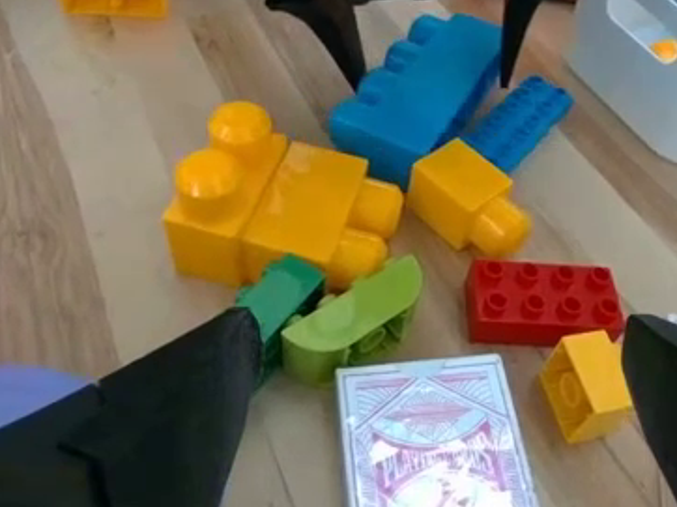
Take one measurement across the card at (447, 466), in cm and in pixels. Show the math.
Physical size ≈ 6.6 cm
Edge pixels: (342, 476), (527, 459)
Size in the image = √((527 − 342)² + (476 − 459)²) = 186 px
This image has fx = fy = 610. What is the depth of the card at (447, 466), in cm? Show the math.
Depth = focal length × physical size / size in the image = 610 × 6.6 / 186 = 21.6 cm
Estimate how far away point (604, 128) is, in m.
0.368
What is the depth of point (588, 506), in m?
0.228
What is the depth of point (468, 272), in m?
0.274
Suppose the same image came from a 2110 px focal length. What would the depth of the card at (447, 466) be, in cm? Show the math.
Depth = focal length × physical size / size in the image = 2110 × 6.6 / 186 = 74.9 cm
